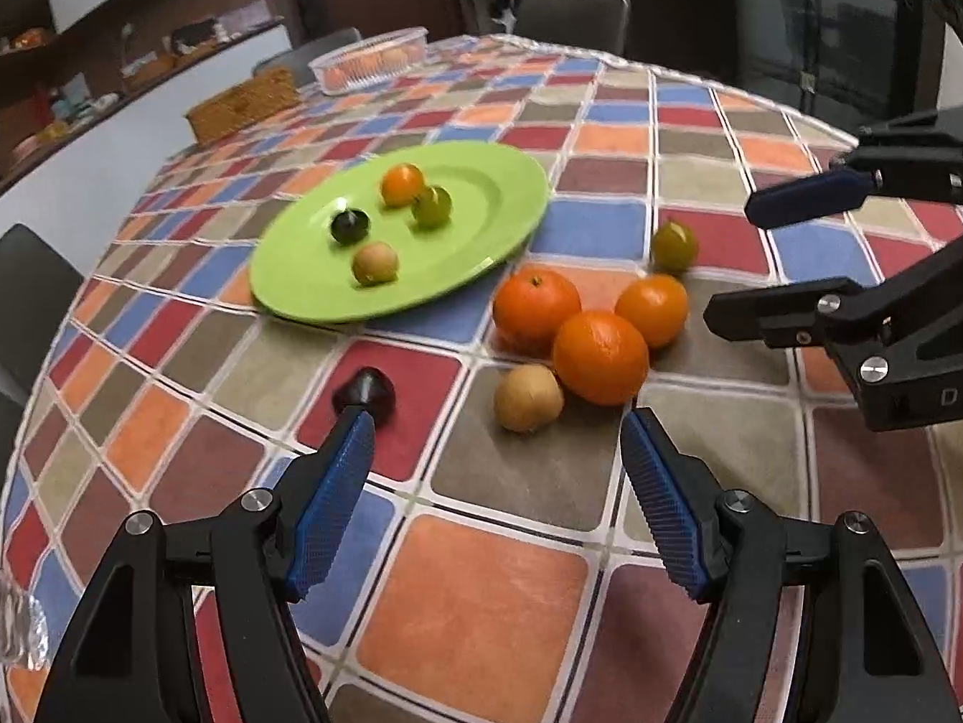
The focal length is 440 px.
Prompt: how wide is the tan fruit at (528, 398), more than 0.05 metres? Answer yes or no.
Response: no

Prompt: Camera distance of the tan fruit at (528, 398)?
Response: approx. 16 centimetres

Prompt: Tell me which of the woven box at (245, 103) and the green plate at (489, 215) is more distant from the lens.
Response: the woven box

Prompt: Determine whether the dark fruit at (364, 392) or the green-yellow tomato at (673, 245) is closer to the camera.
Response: the dark fruit

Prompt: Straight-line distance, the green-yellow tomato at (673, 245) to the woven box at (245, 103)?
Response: approx. 91 centimetres

